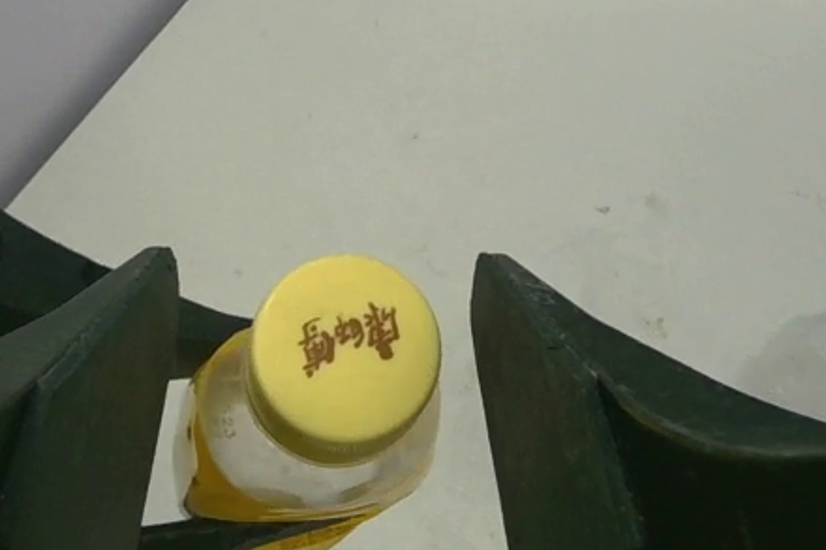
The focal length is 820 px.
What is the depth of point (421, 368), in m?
0.125
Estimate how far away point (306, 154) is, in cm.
69.0
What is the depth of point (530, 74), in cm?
69.7
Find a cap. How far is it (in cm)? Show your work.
Position in the image: (346, 350)
Endpoints: (344, 256), (344, 464)
Size in the image = 464 - 256 = 208 px
Physical size ≈ 3.2 cm
Depth = focal length * physical size / size in the image = 820 * 3.2 / 208 = 12.6 cm
